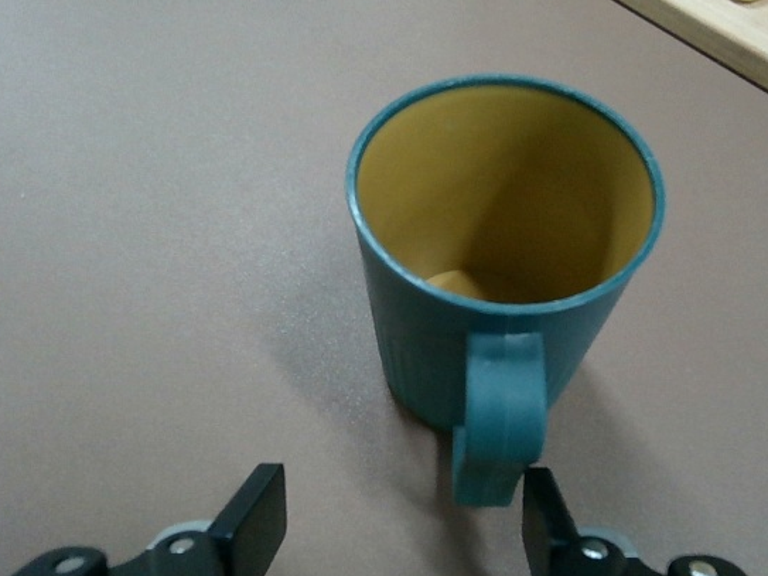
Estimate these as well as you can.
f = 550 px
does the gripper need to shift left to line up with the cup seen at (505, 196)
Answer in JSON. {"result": false}
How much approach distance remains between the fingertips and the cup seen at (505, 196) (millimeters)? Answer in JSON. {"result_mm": 42}
